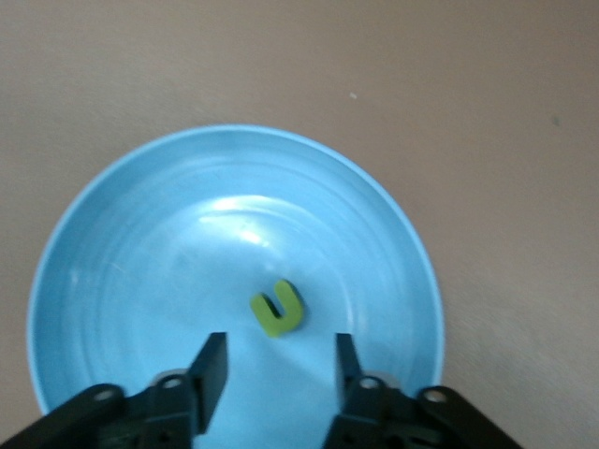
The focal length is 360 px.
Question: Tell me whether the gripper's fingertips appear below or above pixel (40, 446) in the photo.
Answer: above

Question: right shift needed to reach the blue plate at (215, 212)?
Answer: no

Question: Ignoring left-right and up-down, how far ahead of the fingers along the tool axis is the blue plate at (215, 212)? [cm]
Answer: ~3.5 cm

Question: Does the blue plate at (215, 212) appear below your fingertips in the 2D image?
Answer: no

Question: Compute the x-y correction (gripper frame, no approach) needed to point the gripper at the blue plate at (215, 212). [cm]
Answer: left 3.6 cm, up 6.8 cm

